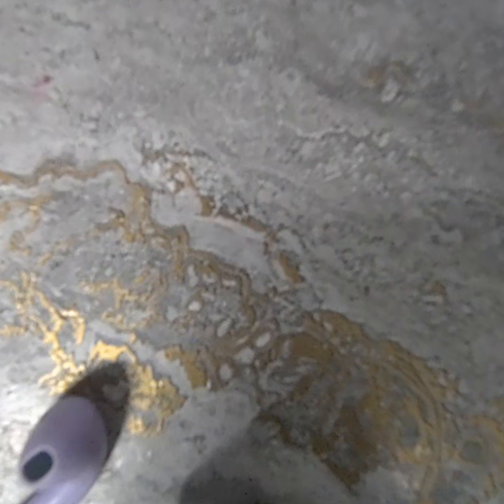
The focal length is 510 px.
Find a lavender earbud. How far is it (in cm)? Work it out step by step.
Location: (62, 460)
Opposite edges: (20, 459), (86, 494)
Apparent size = sqrt((86 - 20)**2 + (494 - 459)**2) = 75 px
True size ~ 1.3 cm
Distance = focal length * true size / apparent size = 510 * 1.3 / 75 = 8.8 cm
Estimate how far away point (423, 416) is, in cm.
9.2
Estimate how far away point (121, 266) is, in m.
0.093
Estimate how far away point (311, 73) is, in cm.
8.7
